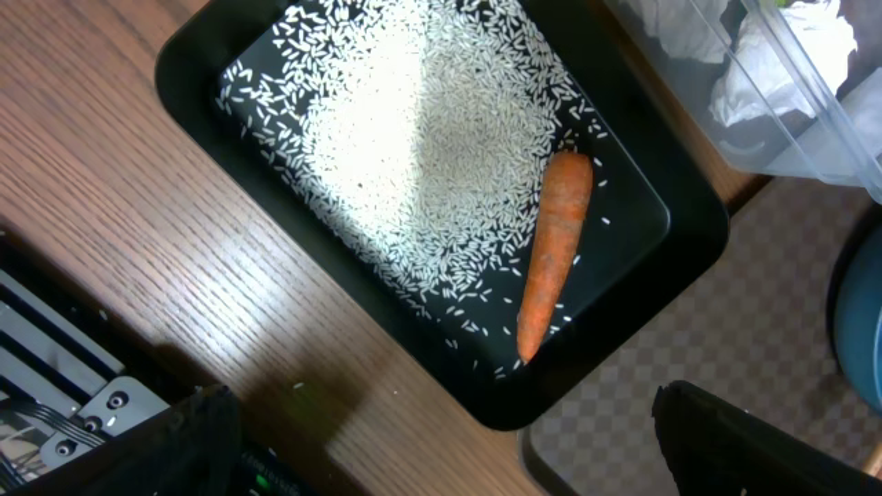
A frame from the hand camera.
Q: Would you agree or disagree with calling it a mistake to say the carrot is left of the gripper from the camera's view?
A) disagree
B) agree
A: B) agree
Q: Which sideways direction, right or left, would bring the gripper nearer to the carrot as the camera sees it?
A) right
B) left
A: A) right
